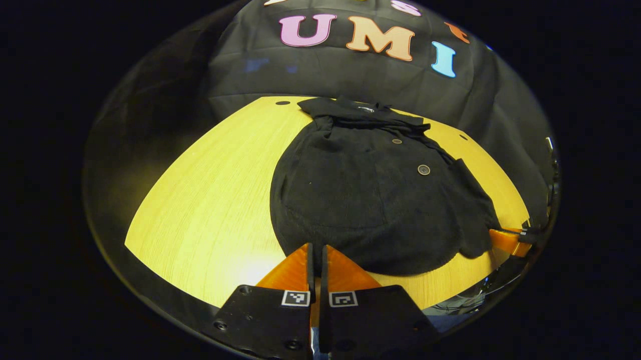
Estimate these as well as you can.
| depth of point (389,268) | 12 cm |
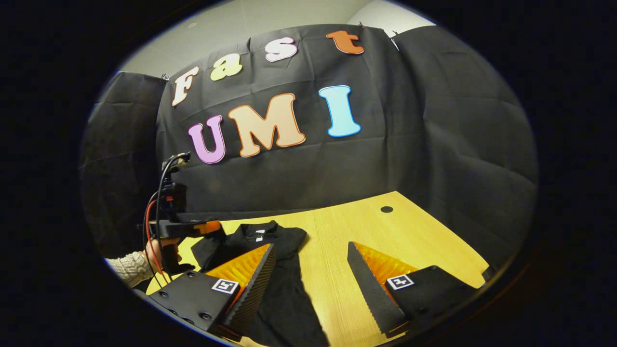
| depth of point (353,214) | 59 cm |
